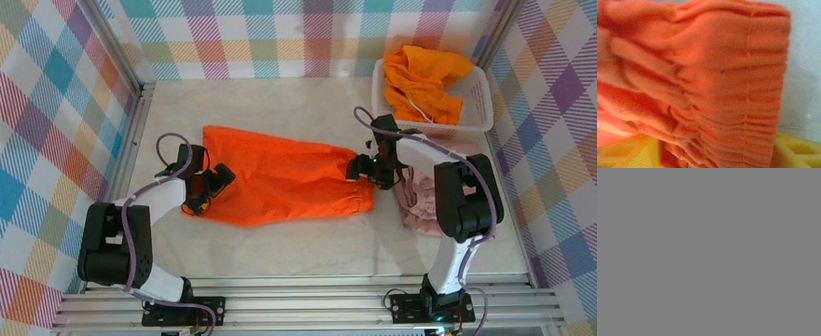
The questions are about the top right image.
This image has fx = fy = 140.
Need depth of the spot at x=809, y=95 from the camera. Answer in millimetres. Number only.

74

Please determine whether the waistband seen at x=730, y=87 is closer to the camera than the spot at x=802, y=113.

yes

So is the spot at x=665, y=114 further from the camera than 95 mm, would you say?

no

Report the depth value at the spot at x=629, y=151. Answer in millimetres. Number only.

70

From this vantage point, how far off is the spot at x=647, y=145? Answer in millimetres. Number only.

71

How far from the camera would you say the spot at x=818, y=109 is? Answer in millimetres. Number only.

75

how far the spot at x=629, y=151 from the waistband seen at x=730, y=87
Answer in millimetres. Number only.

61

